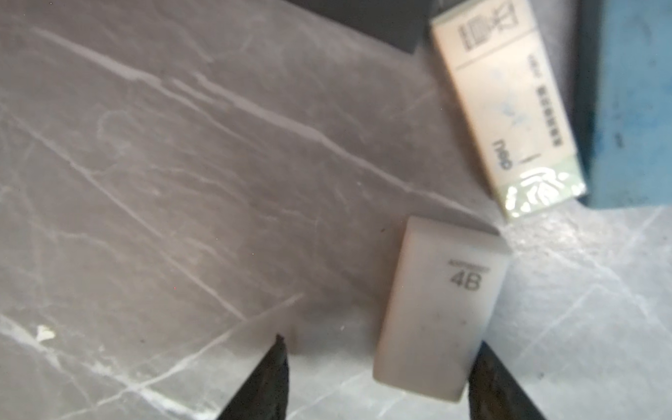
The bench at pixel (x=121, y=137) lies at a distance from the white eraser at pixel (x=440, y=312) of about 9.1 cm.
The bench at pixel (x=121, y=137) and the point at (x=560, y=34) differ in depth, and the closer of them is the point at (x=560, y=34).
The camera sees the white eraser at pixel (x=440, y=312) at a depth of 8.1 cm.
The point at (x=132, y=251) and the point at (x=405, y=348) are 8.2 cm apart.
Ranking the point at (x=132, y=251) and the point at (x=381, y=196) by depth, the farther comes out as the point at (x=132, y=251).
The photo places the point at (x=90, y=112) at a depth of 9.2 cm.
